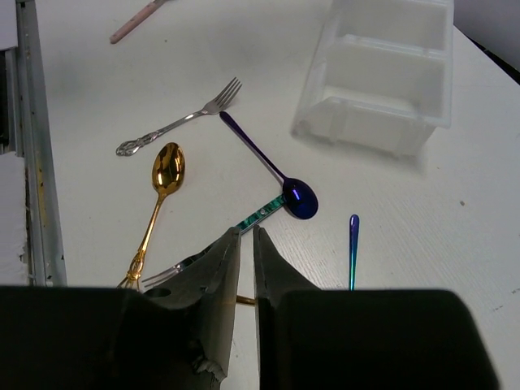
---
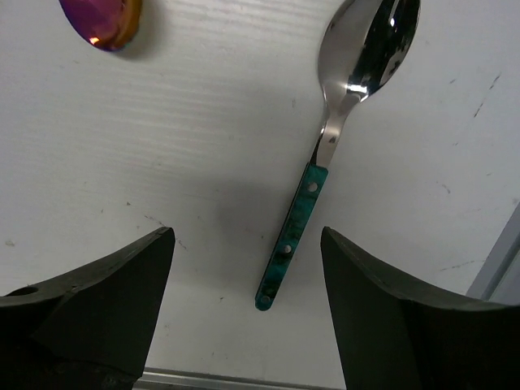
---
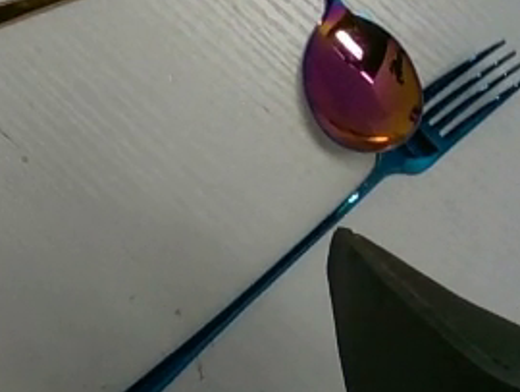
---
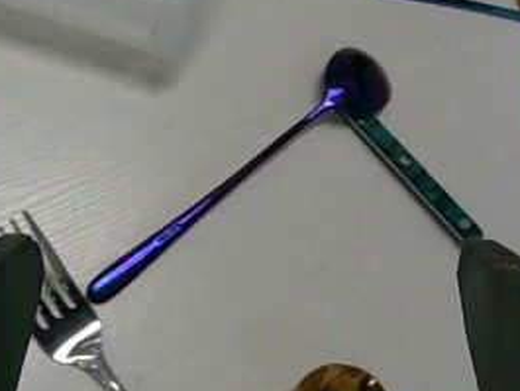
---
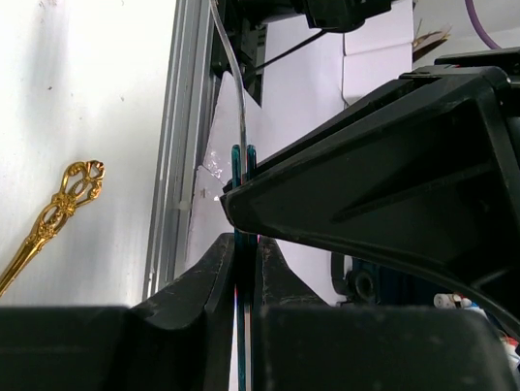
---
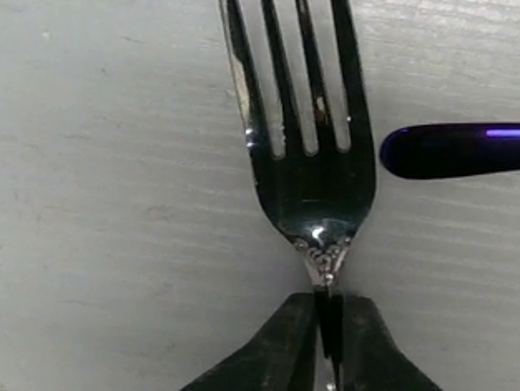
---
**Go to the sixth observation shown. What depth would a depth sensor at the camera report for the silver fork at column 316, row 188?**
13.9cm.

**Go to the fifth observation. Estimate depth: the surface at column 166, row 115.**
30.3cm.

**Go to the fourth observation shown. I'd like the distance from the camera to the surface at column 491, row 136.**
44.8cm.

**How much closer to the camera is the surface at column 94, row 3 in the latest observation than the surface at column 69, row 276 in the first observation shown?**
22.2cm.

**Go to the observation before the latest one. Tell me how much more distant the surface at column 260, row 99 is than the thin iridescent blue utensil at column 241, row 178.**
31.3cm.

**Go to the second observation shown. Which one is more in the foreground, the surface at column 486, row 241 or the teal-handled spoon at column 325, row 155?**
The teal-handled spoon at column 325, row 155.

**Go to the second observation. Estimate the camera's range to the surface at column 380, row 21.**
14.2cm.

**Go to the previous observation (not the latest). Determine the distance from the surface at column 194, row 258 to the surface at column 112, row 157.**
11.3cm.

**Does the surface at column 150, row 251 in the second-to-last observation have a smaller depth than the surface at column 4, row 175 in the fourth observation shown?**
Yes.

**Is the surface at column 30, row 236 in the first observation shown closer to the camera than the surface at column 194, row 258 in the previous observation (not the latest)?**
No.

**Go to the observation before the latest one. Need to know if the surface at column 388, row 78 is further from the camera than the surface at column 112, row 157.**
Yes.

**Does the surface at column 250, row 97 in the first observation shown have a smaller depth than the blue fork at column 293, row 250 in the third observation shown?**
No.

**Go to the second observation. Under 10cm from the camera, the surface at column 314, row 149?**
No.

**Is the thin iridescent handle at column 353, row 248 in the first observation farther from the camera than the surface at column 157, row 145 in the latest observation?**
Yes.

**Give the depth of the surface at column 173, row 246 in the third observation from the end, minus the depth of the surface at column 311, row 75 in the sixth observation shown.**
22.0cm.

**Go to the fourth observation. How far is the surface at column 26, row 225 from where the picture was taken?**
33.5cm.

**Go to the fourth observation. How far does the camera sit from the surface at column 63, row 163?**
35.0cm.

